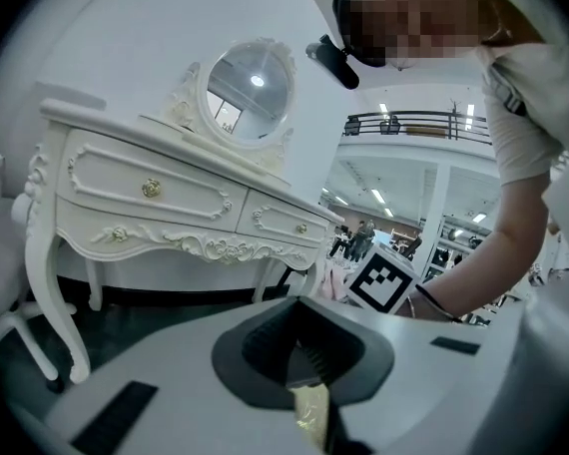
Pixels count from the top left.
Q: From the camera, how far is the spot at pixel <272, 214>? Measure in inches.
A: About 16.5 in
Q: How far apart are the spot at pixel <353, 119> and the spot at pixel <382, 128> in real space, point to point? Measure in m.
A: About 0.856 m
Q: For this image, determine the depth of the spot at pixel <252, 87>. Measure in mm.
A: About 614 mm
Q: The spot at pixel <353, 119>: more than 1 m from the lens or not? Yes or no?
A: Yes
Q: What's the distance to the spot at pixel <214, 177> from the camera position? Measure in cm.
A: About 29.3 cm
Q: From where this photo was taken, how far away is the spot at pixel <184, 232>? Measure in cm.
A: About 29.3 cm
